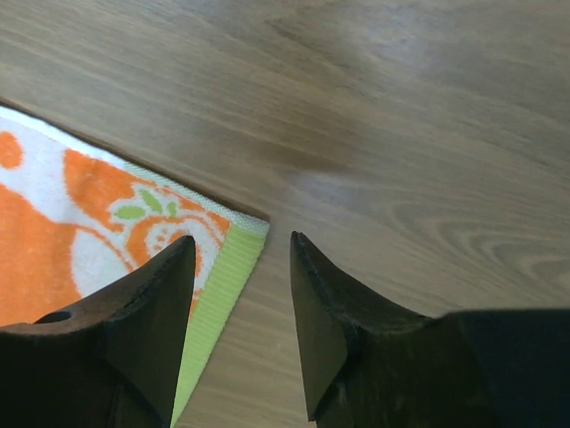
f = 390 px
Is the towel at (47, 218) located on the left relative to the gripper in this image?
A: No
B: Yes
B
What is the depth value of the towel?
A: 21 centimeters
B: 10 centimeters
A
